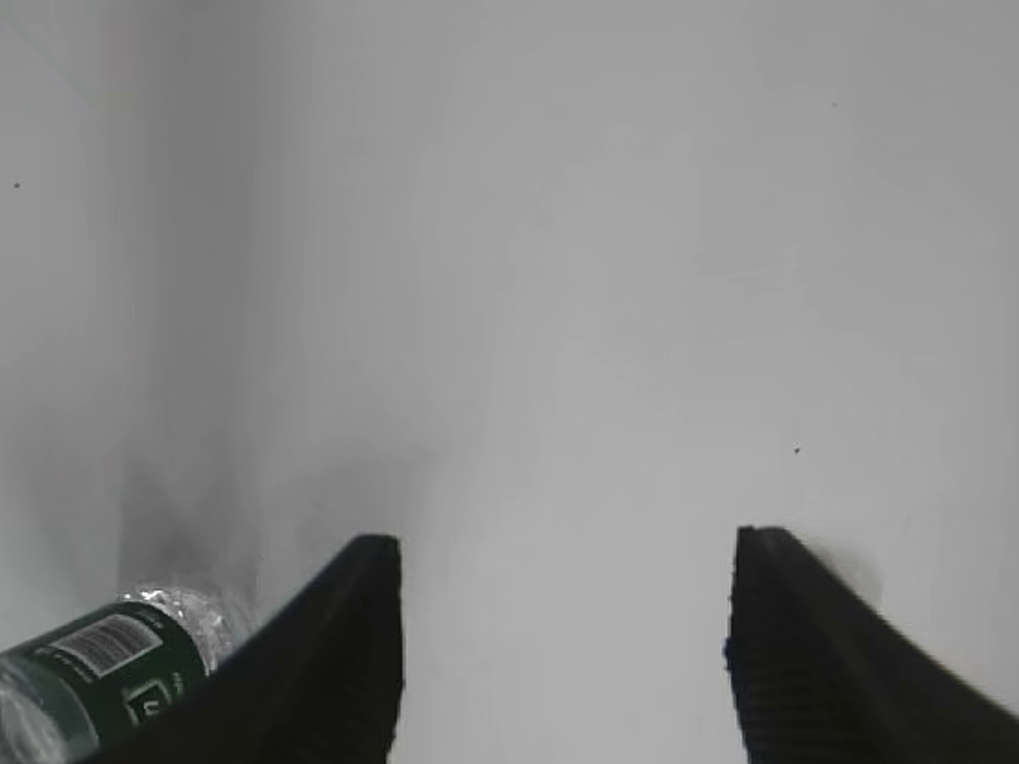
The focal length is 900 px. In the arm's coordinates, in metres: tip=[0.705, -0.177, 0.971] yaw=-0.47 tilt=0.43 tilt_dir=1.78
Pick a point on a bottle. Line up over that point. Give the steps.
Bottle: at (74, 691)
Where the gripper would land: (715, 432)
Error right in the picture ≈ -0.189 m
Error up in the picture ≈ -0.078 m
Picture right, in the arm's axes = (cos(yaw), sin(yaw)) = (cos(-0.47), sin(-0.47)) = (0.892, -0.453)
Picture up, in the arm's axes = (-sin(yaw), cos(yaw)) = (0.453, 0.892)
Move = error right × picture right + error up × picture up = -0.189 × (0.892, -0.453) + (-0.078) × (0.453, 0.892) = (-0.204, 0.016) m
New position = tip + move = (0.705, -0.177) + (-0.204, 0.016) = (0.501, -0.161) m
Length of the move = √((-0.204)² + 0.016²) = 0.205 m
Lined up already (within 0.02 m)? 0.205 ≥ 0.02, so no
